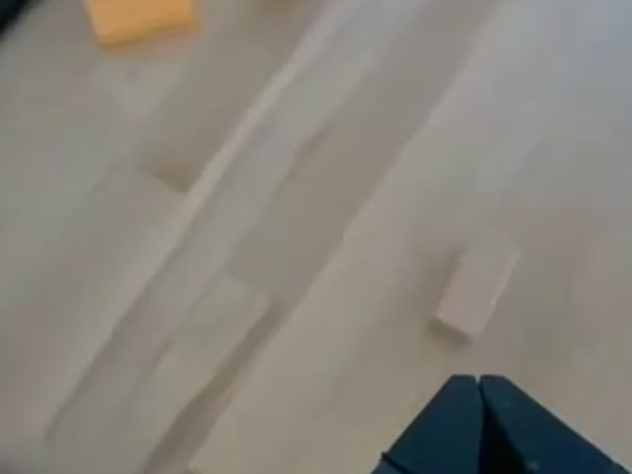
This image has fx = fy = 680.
Q1. Looking at this photo, what's the depth of the spot at pixel (229, 350)?
(A) 0.668 m (B) 0.155 m (C) 0.411 m (D) 0.253 m
A1. (C)

Q2. Give me the depth of the spot at pixel (549, 360).
(A) 0.193 m (B) 0.408 m
A2. (B)

Q3. Checking: how far is the spot at pixel (435, 196) from my camera right now?
(A) 0.856 m (B) 0.435 m (C) 0.610 m
A3. (B)

Q4. Please report the distance between the lens and the spot at pixel (146, 25).
(A) 0.316 m (B) 0.453 m
A4. (B)

Q5. Find the depth of the spot at pixel (327, 169).
(A) 0.305 m (B) 0.439 m
A5. (B)

Q6. Find the distance between the spot at pixel (549, 360) and the spot at pixel (146, 25).
(A) 0.108 m (B) 0.578 m (C) 0.189 m (D) 0.331 m
A6. (D)

Q7. Does the gap between the lens and the spot at pixel (290, 115) exceed 1.1 m?
(A) No (B) Yes
A7. (A)

